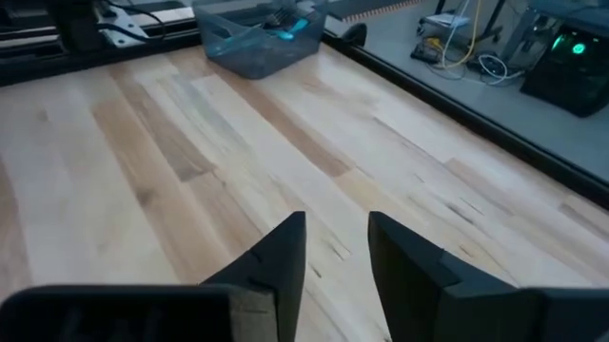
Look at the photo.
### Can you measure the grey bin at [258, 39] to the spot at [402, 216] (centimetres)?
Just about 30.9 cm.

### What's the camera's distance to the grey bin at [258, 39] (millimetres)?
Somewhere near 433 mm.

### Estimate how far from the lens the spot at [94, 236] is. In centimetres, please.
Its depth is about 26.8 cm.

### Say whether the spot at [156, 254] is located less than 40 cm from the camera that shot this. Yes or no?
yes

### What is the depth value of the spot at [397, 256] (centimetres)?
I'd say 7.6 cm.

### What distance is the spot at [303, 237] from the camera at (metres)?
Close to 0.087 m.

